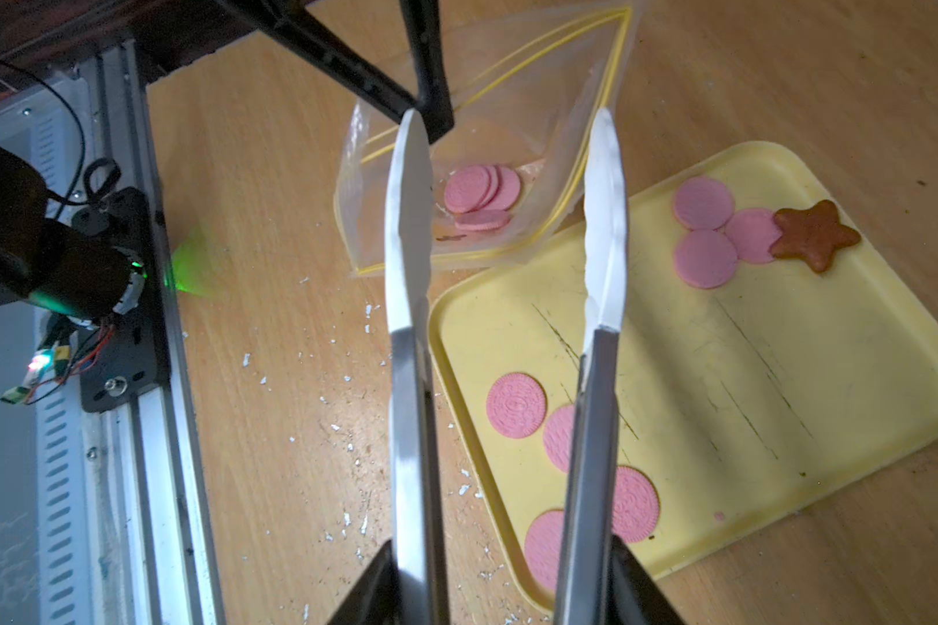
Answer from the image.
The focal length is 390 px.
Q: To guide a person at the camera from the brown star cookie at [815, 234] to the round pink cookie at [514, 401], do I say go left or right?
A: Left
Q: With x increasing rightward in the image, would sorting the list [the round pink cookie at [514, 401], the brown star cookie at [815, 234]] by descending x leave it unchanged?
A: No
